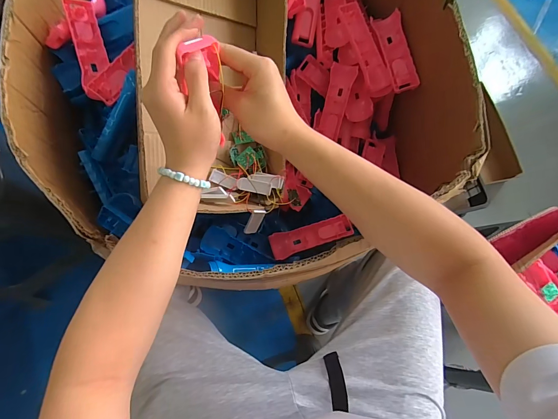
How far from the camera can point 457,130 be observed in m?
0.457

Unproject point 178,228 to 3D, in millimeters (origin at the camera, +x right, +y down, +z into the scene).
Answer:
(-105, 20, 321)

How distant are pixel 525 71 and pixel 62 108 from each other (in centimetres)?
204.7

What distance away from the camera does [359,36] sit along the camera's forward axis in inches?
22.55

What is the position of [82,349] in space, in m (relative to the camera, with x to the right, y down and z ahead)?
(-0.177, 0.126, 0.272)

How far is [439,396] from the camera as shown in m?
0.482

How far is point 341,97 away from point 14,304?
123.0 cm

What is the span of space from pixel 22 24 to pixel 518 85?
1.944 metres

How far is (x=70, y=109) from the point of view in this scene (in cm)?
51.9

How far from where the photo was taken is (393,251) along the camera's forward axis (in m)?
0.335

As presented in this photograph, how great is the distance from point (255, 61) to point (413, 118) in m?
0.398

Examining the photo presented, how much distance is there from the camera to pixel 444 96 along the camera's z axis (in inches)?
19.50

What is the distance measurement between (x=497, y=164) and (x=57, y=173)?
1.522m

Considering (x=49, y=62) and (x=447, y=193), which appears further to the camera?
(x=49, y=62)

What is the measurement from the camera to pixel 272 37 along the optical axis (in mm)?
526

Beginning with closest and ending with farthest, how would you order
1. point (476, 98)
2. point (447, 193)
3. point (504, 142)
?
1. point (447, 193)
2. point (476, 98)
3. point (504, 142)

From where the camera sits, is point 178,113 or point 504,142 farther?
point 504,142

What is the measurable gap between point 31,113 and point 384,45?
59.7 cm

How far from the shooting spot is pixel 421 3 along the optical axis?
1.767 ft

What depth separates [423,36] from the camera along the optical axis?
0.549 m

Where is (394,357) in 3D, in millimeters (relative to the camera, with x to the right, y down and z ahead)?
(183, 235, 496)

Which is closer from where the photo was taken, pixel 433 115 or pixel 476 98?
pixel 476 98

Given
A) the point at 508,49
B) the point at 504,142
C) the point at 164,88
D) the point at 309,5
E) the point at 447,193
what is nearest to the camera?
the point at 164,88
